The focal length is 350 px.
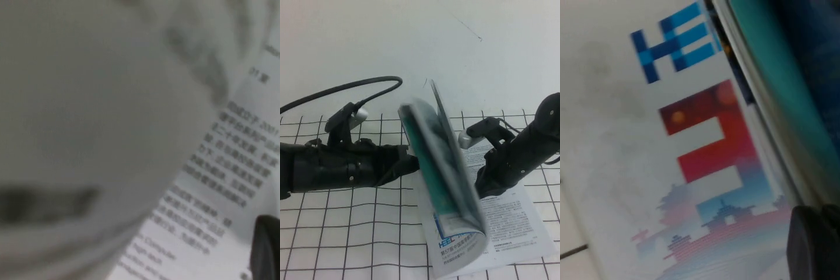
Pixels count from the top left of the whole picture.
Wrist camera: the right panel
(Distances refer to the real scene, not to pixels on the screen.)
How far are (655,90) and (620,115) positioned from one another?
2.5cm

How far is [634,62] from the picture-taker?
18.5cm

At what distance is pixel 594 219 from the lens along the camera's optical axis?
0.192 m

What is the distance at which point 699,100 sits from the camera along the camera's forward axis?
17.5 centimetres

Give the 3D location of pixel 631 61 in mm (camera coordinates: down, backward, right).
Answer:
(-42, -185, -36)

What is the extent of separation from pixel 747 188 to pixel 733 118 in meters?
0.035

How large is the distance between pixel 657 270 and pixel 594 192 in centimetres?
5.5

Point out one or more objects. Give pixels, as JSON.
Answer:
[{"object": "cover", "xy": [670, 146]}]

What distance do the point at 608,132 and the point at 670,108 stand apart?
1.52 inches

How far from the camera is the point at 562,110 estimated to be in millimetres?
196

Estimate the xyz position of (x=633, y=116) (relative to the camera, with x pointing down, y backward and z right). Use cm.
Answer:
(-1.3, -18.5, -3.5)

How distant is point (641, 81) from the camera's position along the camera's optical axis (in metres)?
0.184

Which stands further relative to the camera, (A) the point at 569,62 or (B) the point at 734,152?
(A) the point at 569,62

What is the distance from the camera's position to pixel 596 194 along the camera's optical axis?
192 millimetres

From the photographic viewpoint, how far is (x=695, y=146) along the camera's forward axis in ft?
0.579

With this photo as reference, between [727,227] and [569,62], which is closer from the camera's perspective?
[727,227]

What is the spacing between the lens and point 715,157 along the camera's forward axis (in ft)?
0.572
